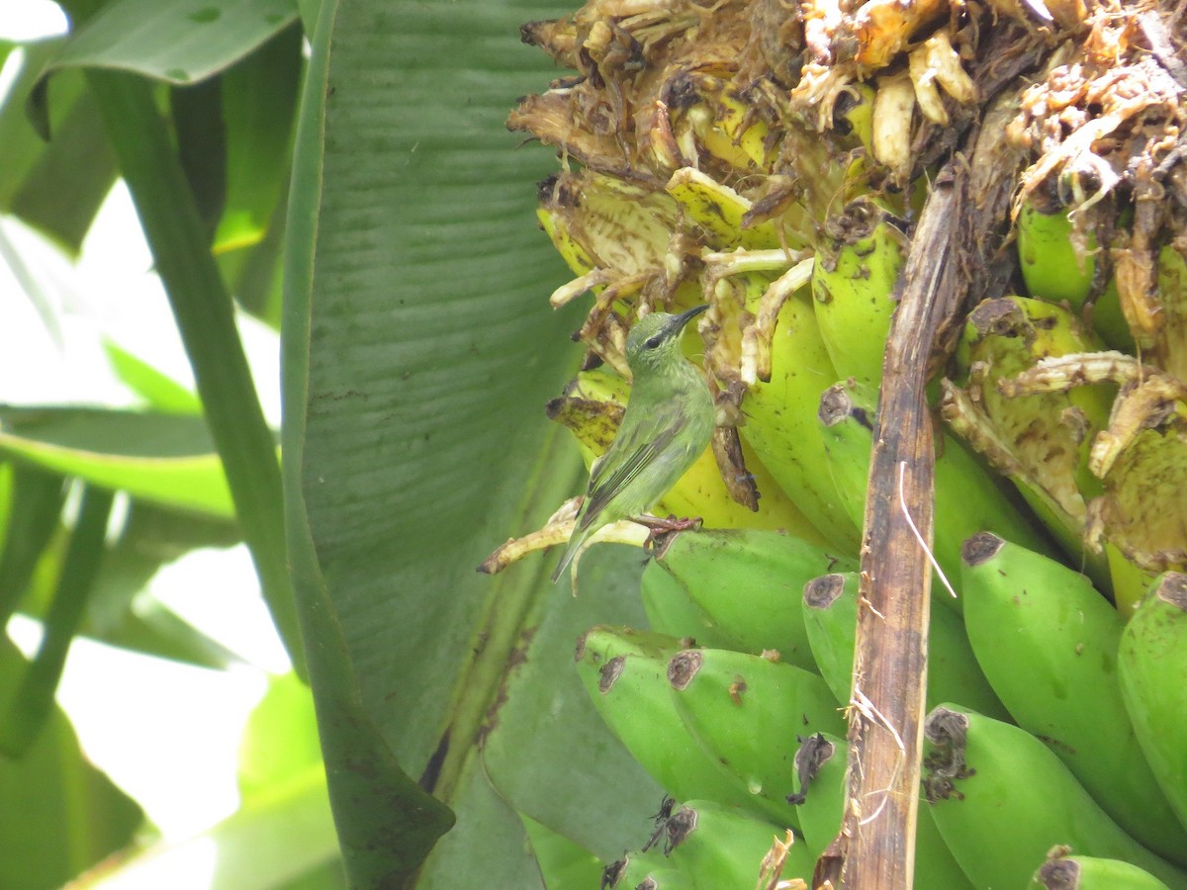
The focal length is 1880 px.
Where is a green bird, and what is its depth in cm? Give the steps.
Location: (647, 431)
Endpoints: (554, 580), (701, 305)
Apparent span = √((701 − 554)² + (580 − 305)²) = 312 px
True span ≈ 11.3 cm
Depth = focal length × true span ÷ apparent span = 1880 × 11.3 ÷ 312 = 68.1 cm
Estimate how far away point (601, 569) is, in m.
0.776
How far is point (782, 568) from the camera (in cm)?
58.8
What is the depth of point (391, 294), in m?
0.710
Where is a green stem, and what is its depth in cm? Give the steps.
Location: (206, 330)
Endpoints: (120, 73), (301, 671)
Apparent span = √((301 − 120)² + (671 − 73)²) = 625 px
True span ≈ 27.3 cm
Depth = focal length × true span ÷ apparent span = 1880 × 27.3 ÷ 625 = 82.1 cm
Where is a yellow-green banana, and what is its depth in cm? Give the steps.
Location: (1032, 417)
Endpoints: (991, 299), (1103, 588)
Apparent span = √((1103 − 991)² + (588 − 299)²) = 310 px
True span ≈ 8.9 cm
Depth = focal length × true span ÷ apparent span = 1880 × 8.9 ÷ 310 = 54.0 cm
